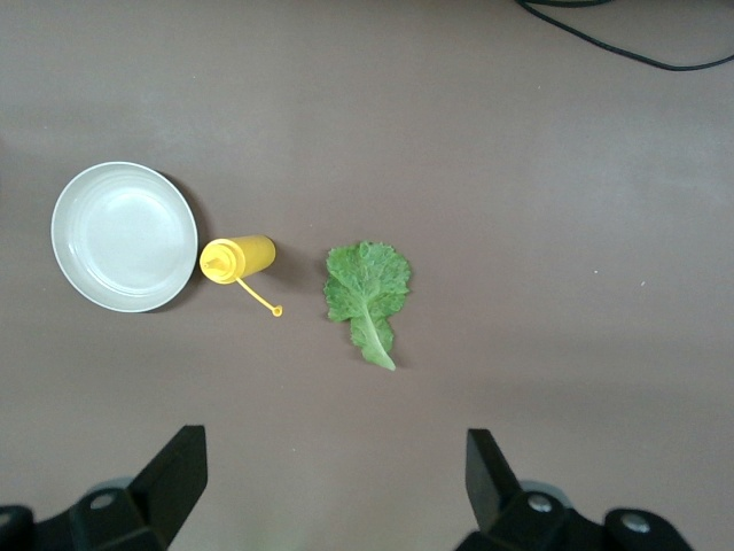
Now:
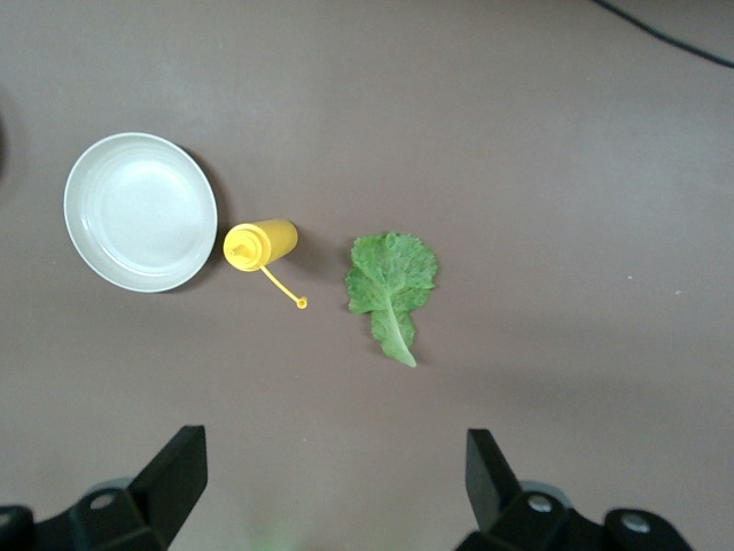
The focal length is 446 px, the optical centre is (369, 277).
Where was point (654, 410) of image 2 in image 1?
[631, 400]
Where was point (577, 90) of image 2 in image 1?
[529, 98]
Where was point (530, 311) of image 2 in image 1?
[503, 310]
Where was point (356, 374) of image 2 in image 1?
[339, 382]
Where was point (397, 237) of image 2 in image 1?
[370, 245]
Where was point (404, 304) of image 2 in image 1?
[381, 310]
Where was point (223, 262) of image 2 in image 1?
[205, 279]
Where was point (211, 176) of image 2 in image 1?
[190, 198]
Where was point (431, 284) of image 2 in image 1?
[406, 289]
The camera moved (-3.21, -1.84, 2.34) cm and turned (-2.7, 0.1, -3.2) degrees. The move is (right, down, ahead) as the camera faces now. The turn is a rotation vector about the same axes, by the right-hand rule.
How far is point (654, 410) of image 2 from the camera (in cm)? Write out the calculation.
Same point in image 1: (631, 400)
Lens distortion: small
With the camera's turn undone = (631, 400) rotated by (2.7, -0.1, 3.2) degrees = (620, 392)
Shift in x = 620 − 654 = -34 px
Pixels from centre = 620 − 369 = 251 px
Depth = (focal length × move right − pixels from centre × move ahead) / shift = (446 × (-3.21) − 251 × 2.34) / (-34) = (-1431.66 − 587.34) / (-34) = -2019 / (-34) = 59.4 cm
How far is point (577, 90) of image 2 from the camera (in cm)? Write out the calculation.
Same point in image 1: (529, 98)
Lens distortion: small
With the camera's turn undone = (529, 98) rotated by (2.7, -0.1, 3.2) degrees = (542, 83)
Shift in x = 542 − 577 = -35 px
Pixels from centre = 542 − 369 = 173 px
Depth = (focal length × move right − pixels from centre × move ahead) / shift = (446 × (-3.21) − 173 × 2.34) / (-35) = (-1431.66 − 404.82) / (-35) = -1836.48 / (-35) = 52.5 cm
